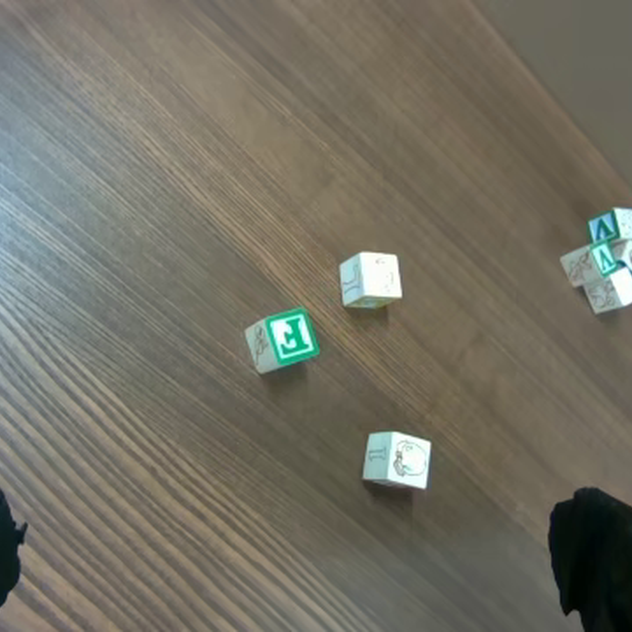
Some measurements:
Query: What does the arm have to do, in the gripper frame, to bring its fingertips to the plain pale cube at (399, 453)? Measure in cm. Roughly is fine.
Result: The TCP reaches the plain pale cube at (399, 453) after a tool-frame translation of 7 centimetres to the right, 16 centimetres down and 21 centimetres forward.
